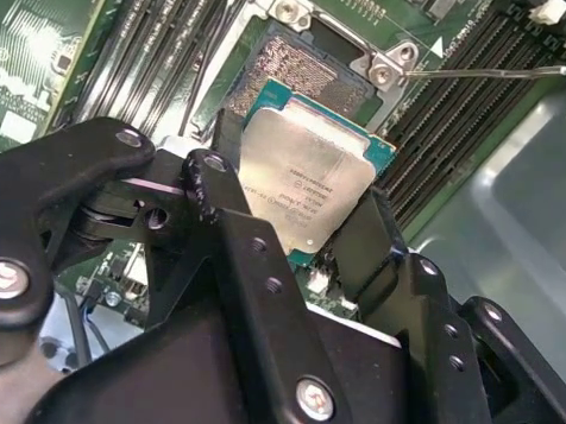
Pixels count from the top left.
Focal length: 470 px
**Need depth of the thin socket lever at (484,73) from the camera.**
It's about 195 mm away.

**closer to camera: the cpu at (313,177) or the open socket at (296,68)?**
The cpu is closest.

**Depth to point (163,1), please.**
I'd estimate 176 mm.

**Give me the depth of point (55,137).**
Depth: 90 mm.

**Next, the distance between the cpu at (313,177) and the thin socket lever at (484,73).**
I'd say 102 mm.

